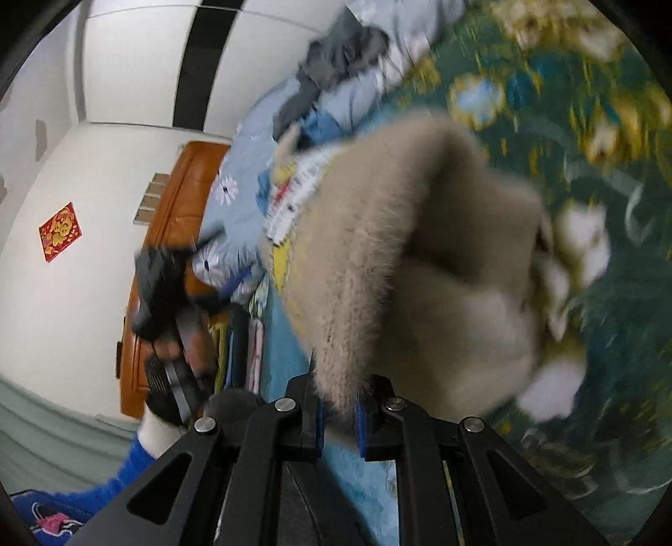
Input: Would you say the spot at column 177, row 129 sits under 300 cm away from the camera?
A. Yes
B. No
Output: A
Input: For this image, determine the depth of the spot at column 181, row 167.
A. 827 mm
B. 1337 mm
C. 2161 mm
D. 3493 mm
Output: B
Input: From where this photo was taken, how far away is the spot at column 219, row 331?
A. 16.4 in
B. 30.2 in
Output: B
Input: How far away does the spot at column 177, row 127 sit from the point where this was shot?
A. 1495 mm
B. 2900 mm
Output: A
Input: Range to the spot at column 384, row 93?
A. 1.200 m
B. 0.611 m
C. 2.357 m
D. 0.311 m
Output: D
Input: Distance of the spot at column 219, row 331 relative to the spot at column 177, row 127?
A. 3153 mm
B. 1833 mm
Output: B
